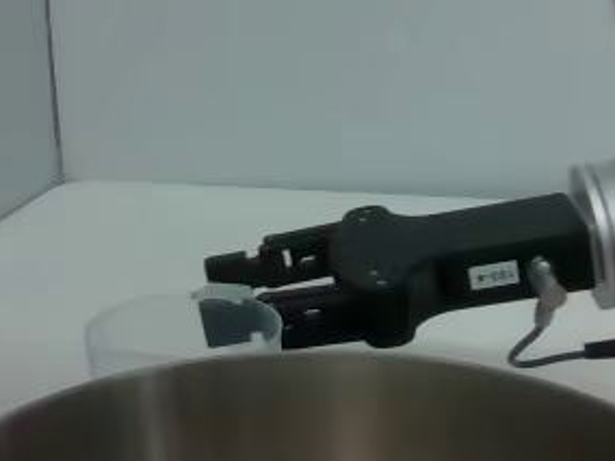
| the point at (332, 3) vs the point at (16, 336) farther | point at (332, 3) |
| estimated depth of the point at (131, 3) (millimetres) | 871 |
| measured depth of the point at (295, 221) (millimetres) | 819 |
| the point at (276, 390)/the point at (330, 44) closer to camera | point at (276, 390) |
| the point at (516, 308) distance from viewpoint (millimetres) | 678 |
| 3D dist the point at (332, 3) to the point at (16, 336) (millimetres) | 318 |
